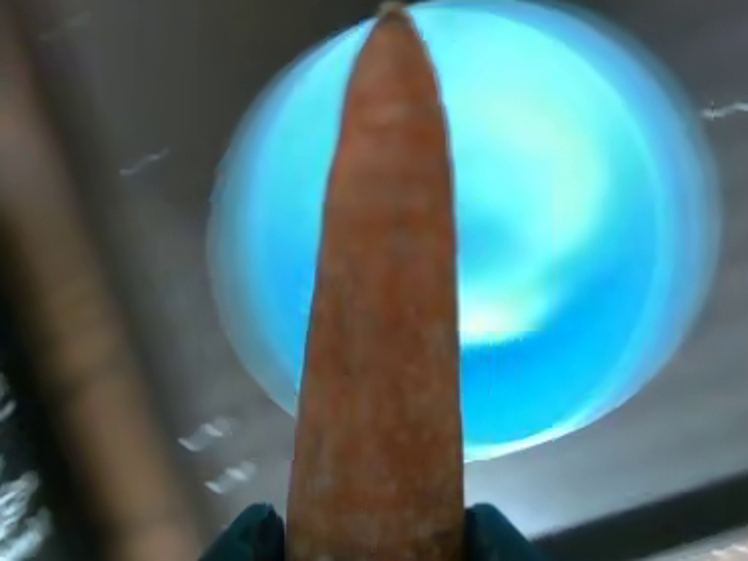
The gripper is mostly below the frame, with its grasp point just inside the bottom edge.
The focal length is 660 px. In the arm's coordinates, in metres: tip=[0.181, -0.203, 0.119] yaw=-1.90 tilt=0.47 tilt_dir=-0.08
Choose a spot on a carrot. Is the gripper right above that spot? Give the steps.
Carrot: at (380, 327)
Where the gripper would land: (357, 539)
Offset right in the image ≈ 0.003 m
Offset up in the image ≈ 0.031 m
Image right, in the arm's axes = (cos(yaw), sin(yaw)) = (cos(-1.90), sin(-1.90)) = (-0.323, -0.946)
Image up, in the arm's axes = (-sin(yaw), cos(yaw)) = (0.946, -0.323)
Move = offset right × image right + offset up × image up = 0.003 × (-0.323, -0.946) + 0.031 × (0.946, -0.323) = (0.028, -0.013) m
New position = tip + move = (0.181, -0.203) + (0.028, -0.013) = (0.209, -0.216) m
Distance to move = √(0.028² + (-0.013)²) = 0.031 m
Lined up (within 0.02 m)? 0.031 ≥ 0.02, so no
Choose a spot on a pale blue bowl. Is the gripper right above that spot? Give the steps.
Pale blue bowl: at (581, 206)
Where the gripper would land: (357, 539)
Offset right in the image ≈ 0.054 m
Offset up in the image ≈ 0.065 m
Image right, in the arm's axes = (cos(yaw), sin(yaw)) = (cos(-1.90), sin(-1.90)) = (-0.323, -0.946)
Image up, in the arm's axes = (-sin(yaw), cos(yaw)) = (0.946, -0.323)
Move = offset right × image right + offset up × image up = 0.054 × (-0.323, -0.946) + 0.065 × (0.946, -0.323) = (0.044, -0.072) m
New position = tip + move = (0.181, -0.203) + (0.044, -0.072) = (0.225, -0.275) m
Distance to move = √(0.044² + (-0.072)²) = 0.084 m
Lined up (within 0.02 m)? 0.084 ≥ 0.02, so no
